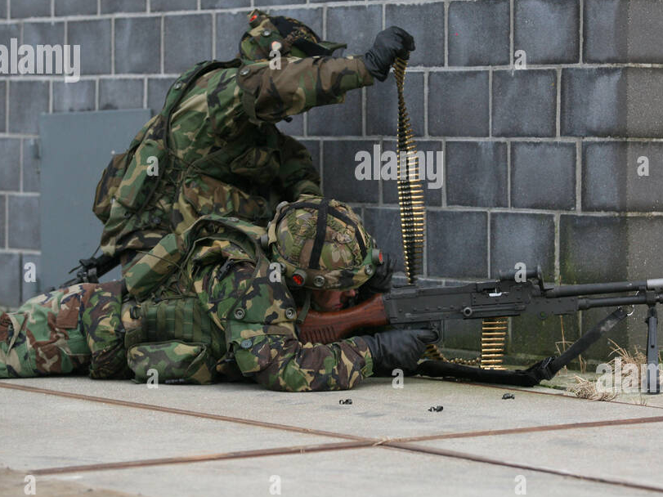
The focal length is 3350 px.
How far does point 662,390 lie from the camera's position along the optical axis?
15154mm

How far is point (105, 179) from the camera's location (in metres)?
17.3

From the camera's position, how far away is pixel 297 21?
55.7 feet

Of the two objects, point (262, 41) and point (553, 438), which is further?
point (262, 41)

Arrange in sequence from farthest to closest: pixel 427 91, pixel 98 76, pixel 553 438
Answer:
pixel 98 76, pixel 427 91, pixel 553 438

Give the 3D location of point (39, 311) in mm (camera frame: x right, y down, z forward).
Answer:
(-1403, 301, 16131)

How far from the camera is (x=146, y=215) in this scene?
1666 centimetres

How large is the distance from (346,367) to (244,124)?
1.71 meters

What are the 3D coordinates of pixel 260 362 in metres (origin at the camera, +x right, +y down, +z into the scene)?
(-0.31, 0.50, 14.77)

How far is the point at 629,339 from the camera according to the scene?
1598cm

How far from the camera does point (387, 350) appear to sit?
1524 centimetres

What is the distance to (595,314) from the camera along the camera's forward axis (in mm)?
16233

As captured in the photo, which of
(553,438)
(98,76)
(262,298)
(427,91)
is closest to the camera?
(553,438)

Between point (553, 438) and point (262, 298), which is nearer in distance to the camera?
point (553, 438)

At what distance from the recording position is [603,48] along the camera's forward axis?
16.0m

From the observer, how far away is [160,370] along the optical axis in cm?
1558

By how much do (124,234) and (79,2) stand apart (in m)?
4.54

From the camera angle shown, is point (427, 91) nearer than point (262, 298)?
No

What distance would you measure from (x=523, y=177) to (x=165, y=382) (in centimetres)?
217

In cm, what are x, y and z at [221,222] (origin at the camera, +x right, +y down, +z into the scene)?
(-50, -12, 1530)

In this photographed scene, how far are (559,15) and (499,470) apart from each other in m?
5.69

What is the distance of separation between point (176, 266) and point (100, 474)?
4.87 m

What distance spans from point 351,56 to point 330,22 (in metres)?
1.59
